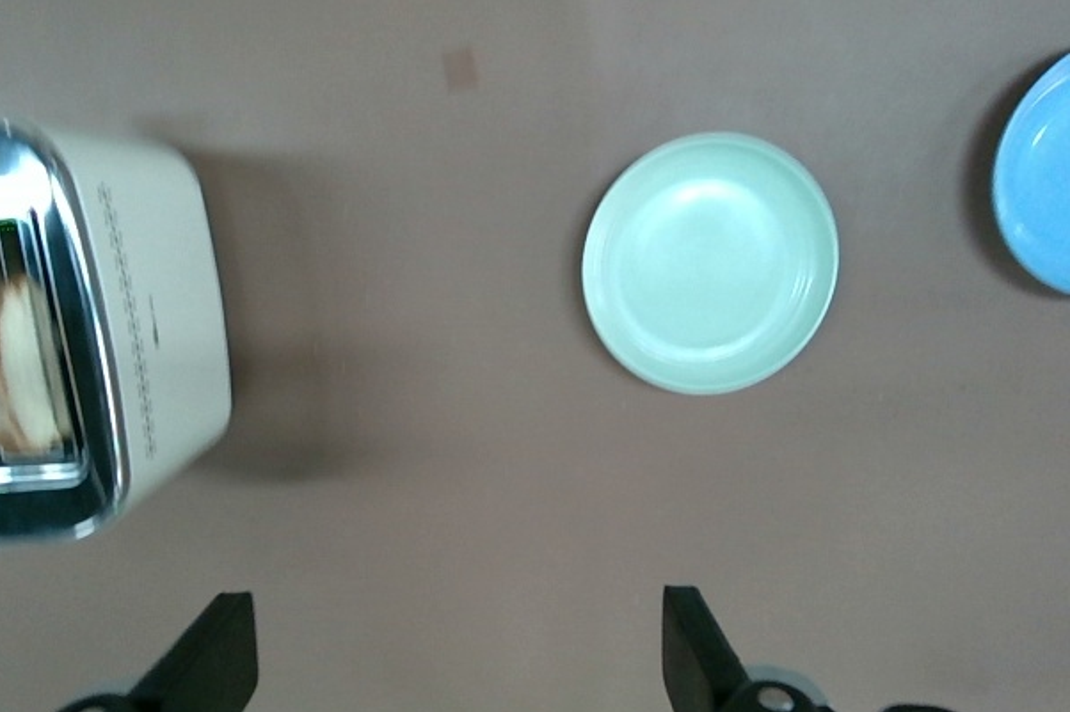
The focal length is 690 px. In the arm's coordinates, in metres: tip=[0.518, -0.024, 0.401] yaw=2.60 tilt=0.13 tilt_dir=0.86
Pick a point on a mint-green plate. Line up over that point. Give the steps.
Mint-green plate: at (708, 270)
Going straight down, the gripper lands at: (504, 313)
Offset right in the image ≈ 0.164 m
Offset up in the image ≈ 0.033 m
Image right, in the arm's axes = (cos(yaw), sin(yaw)) = (cos(2.60), sin(2.60)) = (-0.857, 0.516)
Image up, in the arm's axes = (-sin(yaw), cos(yaw)) = (-0.516, -0.857)
Move = offset right × image right + offset up × image up = 0.164 × (-0.857, 0.516) + 0.033 × (-0.516, -0.857) = (-0.158, 0.056) m
Target = tip + move = (0.518, -0.024) + (-0.158, 0.056) = (0.360, 0.032) m
Distance to move = √((-0.158)² + 0.056²) = 0.168 m
Lined up already (within 0.02 m)? 0.168 ≥ 0.02, so no
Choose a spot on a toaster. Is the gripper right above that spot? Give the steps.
Toaster: at (80, 350)
Going straight down, the gripper lands at: (504, 313)
Offset right in the image ≈ -0.238 m
Offset up in the image ≈ 0.015 m, after correcting for the viewing angle (in raw pixels, the point is below the landing spot)
Image right, in the arm's axes = (cos(yaw), sin(yaw)) = (cos(2.60), sin(2.60)) = (-0.857, 0.516)
Image up, in the arm's axes = (-sin(yaw), cos(yaw)) = (-0.516, -0.857)
Move = offset right × image right + offset up × image up = -0.238 × (-0.857, 0.516) + 0.015 × (-0.516, -0.857) = (0.196, -0.136) m
Target = tip + move = (0.518, -0.024) + (0.196, -0.136) = (0.714, -0.160) m
Distance to move = √(0.196² + (-0.136)²) = 0.239 m
Lined up (within 0.02 m)? 0.239 ≥ 0.02, so no
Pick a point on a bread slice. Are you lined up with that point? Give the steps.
Bread slice: at (13, 356)
Going straight down, the gripper lands at: (504, 313)
Offset right in the image ≈ -0.268 m
Offset up in the image ≈ 0.015 m, after correcting for the viewing angle (in raw pixels, the point is below the landing spot)
Image right, in the arm's axes = (cos(yaw), sin(yaw)) = (cos(2.60), sin(2.60)) = (-0.857, 0.516)
Image up, in the arm's axes = (-sin(yaw), cos(yaw)) = (-0.516, -0.857)
Move = offset right × image right + offset up × image up = -0.268 × (-0.857, 0.516) + 0.015 × (-0.516, -0.857) = (0.222, -0.151) m
Target = tip + move = (0.518, -0.024) + (0.222, -0.151) = (0.740, -0.175) m
Distance to move = √(0.222² + (-0.151)²) = 0.268 m
Lined up (within 0.02 m)? 0.268 ≥ 0.02, so no
